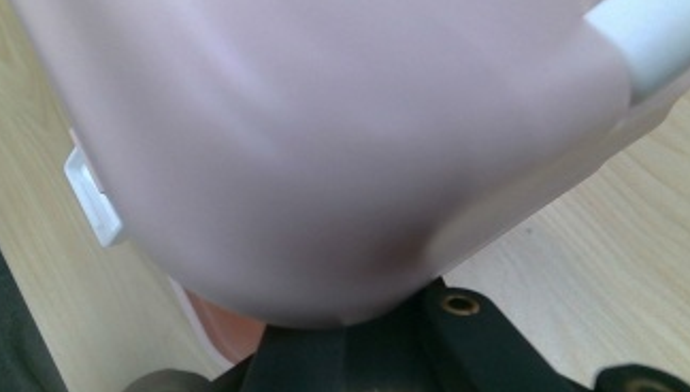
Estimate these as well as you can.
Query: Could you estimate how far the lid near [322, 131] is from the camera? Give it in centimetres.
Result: 7.3
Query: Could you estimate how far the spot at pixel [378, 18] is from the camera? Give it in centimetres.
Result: 7.9
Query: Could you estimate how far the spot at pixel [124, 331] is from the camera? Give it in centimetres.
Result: 27.8
